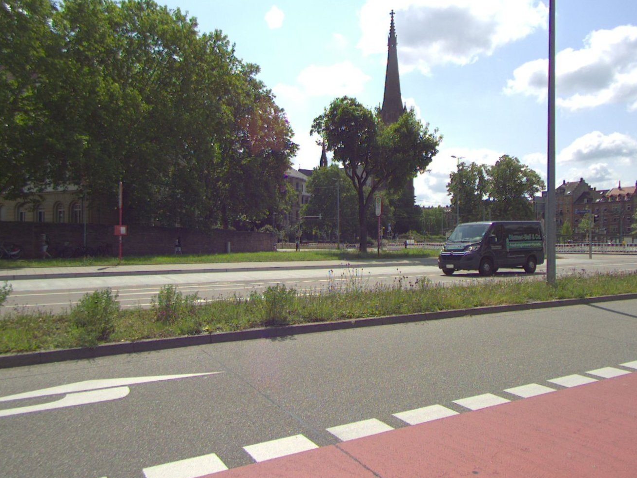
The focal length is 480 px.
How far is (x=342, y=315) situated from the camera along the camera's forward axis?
790 centimetres

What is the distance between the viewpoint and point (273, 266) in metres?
21.8

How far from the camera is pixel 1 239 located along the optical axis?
27.8m

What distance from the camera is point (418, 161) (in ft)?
109

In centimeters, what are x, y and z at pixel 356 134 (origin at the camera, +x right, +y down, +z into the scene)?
(265, -718, 3441)

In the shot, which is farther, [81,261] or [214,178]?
[214,178]

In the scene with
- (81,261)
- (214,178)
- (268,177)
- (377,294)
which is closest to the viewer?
(377,294)

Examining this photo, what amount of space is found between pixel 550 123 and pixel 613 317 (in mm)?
5544

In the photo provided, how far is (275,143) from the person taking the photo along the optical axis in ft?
149

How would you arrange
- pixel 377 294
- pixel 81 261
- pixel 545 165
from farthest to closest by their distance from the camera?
pixel 81 261 > pixel 545 165 > pixel 377 294

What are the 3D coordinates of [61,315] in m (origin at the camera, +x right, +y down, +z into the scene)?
(-3.85, 1.10, 6.94)

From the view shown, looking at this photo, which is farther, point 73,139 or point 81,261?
point 73,139

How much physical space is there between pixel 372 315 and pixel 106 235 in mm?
31139

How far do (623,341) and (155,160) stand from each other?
29.7 m

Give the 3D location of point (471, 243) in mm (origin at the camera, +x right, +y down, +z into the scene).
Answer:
(6081, 166, 19820)

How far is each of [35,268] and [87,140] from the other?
10.8 metres

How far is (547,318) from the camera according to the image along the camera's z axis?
29.0 ft

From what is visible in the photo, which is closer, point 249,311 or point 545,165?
point 249,311

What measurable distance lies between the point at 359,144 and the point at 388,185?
3.70 metres

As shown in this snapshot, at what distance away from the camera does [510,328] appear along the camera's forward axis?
7.74 metres

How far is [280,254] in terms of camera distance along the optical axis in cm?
2582

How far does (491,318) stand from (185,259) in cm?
1693

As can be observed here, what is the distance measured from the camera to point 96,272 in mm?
17678
